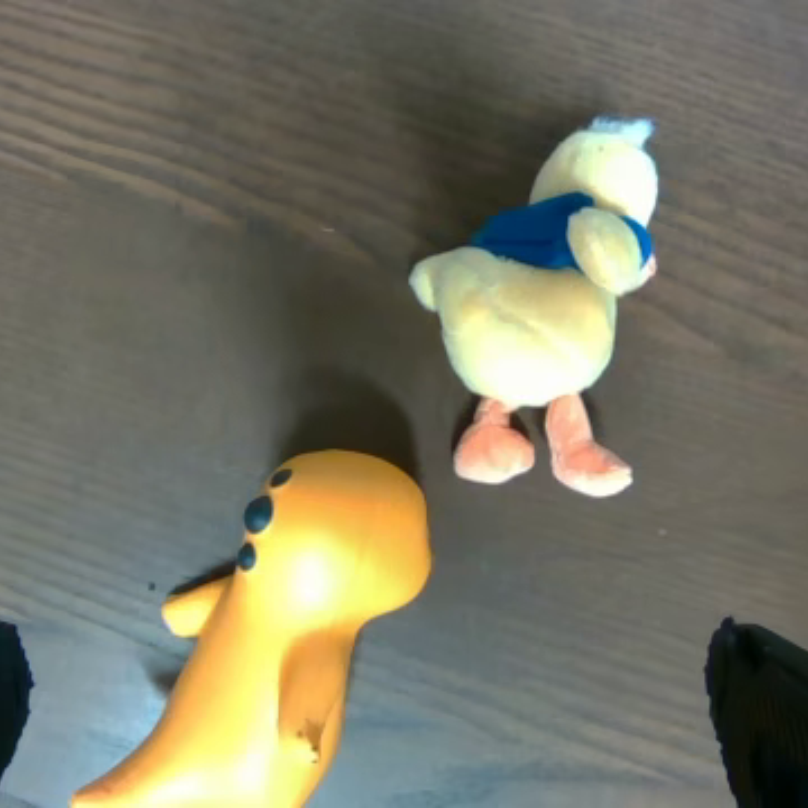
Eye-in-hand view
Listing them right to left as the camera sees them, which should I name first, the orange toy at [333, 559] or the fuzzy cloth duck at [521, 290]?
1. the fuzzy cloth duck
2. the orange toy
1.
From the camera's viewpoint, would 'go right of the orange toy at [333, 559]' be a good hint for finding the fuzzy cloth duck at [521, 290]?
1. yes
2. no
1.
